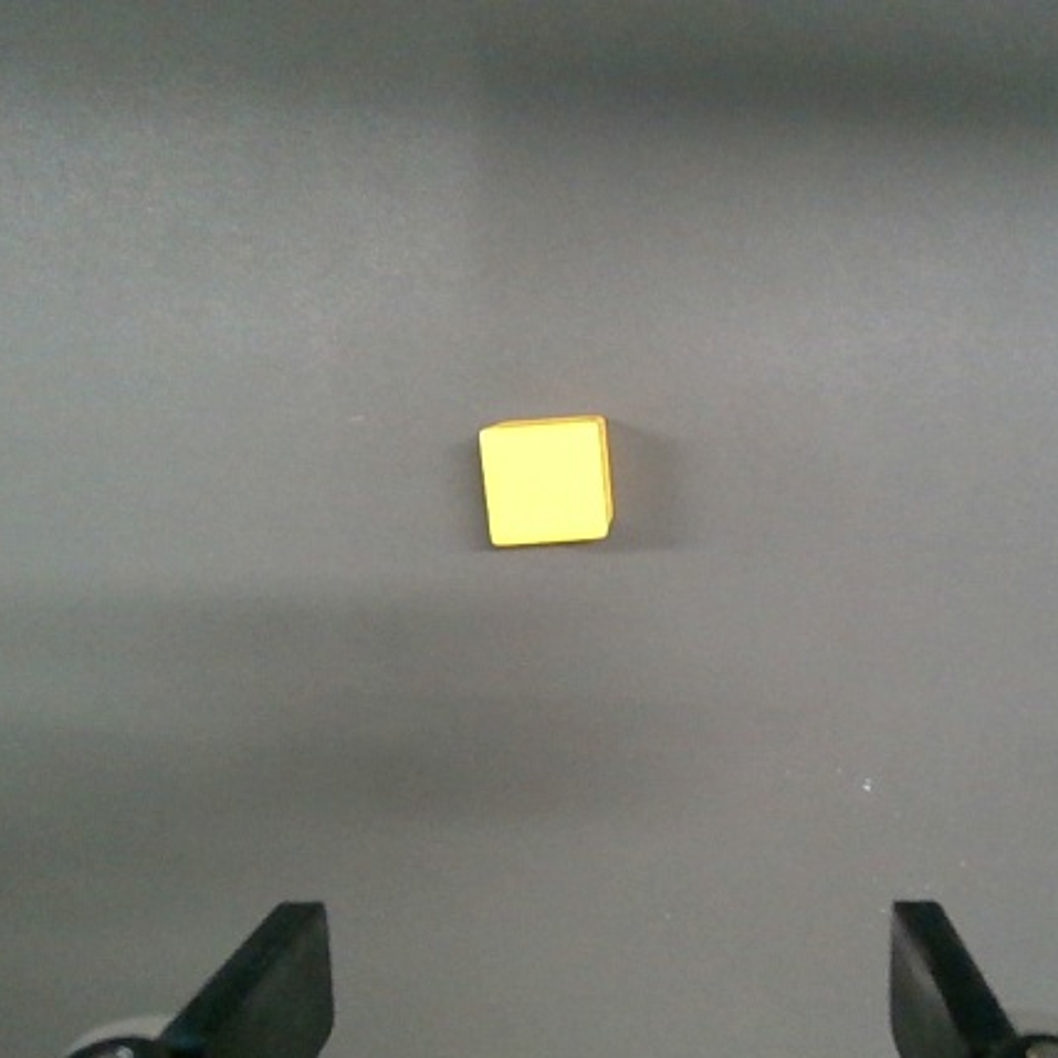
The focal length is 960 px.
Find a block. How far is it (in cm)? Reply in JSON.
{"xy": [545, 468], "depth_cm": 40.5}
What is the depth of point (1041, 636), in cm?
47.3
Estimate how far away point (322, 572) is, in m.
0.466
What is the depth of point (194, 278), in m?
0.436
